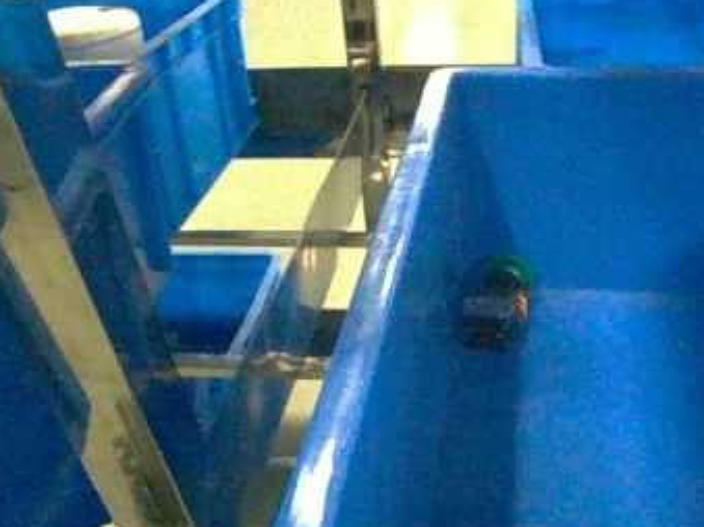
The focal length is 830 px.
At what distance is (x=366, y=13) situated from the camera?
3.244 ft

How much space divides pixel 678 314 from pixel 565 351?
0.325 ft

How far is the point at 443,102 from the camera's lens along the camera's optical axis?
537 millimetres

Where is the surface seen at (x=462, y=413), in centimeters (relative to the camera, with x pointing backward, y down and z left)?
(-53.2, 9.8, -7.1)

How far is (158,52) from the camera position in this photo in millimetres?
782

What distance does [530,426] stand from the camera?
0.518 m

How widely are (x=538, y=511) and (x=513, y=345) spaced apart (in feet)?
0.513

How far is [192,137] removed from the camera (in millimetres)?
866

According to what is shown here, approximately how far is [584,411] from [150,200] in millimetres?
388

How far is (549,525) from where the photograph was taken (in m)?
0.446

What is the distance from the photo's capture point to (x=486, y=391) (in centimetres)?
55.1

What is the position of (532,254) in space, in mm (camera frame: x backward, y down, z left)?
(-635, -6, -138)

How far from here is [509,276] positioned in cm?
61.9

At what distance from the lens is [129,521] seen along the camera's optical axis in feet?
1.214

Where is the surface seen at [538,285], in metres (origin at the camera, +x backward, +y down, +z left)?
(-0.647, 0.018, -0.146)

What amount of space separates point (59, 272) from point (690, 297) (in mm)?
498

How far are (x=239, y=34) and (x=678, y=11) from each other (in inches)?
19.86

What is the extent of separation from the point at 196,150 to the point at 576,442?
0.531m
